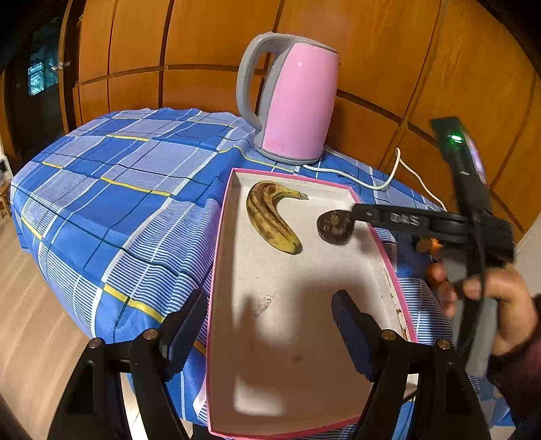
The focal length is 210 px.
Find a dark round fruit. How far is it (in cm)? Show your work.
Pixel: (335, 226)
Edges: (316, 227), (354, 227)
Size in the image = 354 - 316 = 38 px
Actual size: about 4.6 cm
Distance = focal length * actual size / size in the image = 210 * 4.6 / 38 = 25.4 cm
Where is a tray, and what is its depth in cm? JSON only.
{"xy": [216, 257], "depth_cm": 17.2}
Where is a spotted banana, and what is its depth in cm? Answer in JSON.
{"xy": [271, 217], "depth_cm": 22.1}
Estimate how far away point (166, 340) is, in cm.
6.7
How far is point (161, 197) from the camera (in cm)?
25.4
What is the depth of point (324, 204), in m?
0.302
